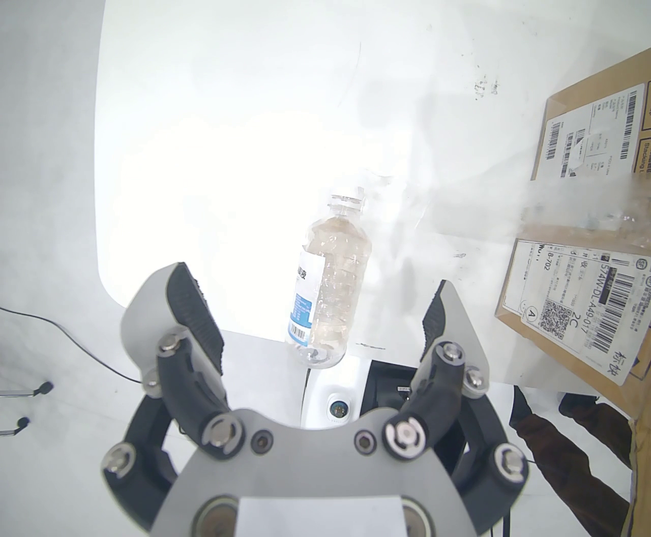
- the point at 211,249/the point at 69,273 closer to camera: the point at 211,249
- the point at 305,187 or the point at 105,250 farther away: the point at 105,250
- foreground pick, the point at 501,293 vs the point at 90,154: the point at 501,293
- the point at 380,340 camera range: 29.6 cm
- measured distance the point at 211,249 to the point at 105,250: 14.7 cm
